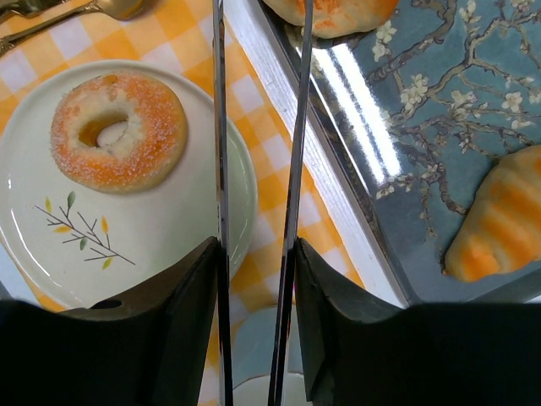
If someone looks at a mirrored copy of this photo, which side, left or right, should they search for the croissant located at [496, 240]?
Left.
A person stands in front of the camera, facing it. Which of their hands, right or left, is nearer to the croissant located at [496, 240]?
Left.
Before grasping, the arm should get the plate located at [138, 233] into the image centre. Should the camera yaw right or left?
Left.
